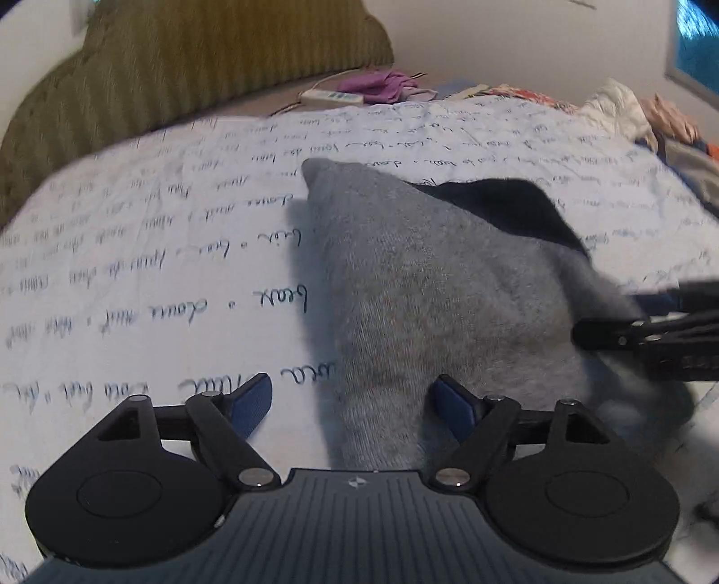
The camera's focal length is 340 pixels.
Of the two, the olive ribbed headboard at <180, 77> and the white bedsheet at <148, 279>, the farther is the olive ribbed headboard.
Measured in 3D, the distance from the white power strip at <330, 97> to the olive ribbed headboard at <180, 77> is 0.47 m.
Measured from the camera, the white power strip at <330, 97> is 0.77 m away.
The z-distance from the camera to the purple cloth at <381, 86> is 0.81 m.
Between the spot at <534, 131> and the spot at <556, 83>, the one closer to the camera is the spot at <534, 131>.
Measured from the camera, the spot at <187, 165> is 0.39 m away.
